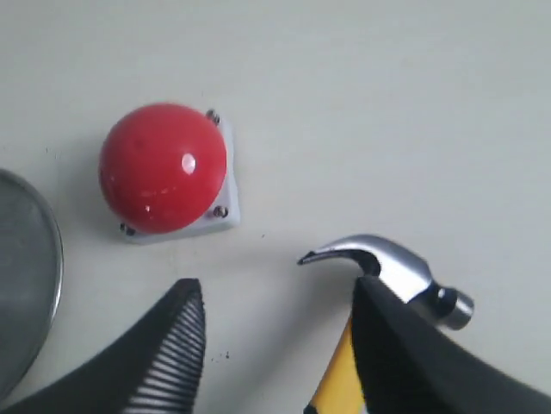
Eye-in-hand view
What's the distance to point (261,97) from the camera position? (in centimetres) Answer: 34.8 centimetres.
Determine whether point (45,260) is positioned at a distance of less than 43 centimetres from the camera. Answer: Yes
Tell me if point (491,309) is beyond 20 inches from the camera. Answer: No
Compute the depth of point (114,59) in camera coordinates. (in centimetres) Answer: Around 38.5 centimetres.
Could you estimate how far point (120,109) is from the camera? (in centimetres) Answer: It's 36.7 centimetres away.
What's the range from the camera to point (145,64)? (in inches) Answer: Roughly 14.9 inches from the viewpoint.
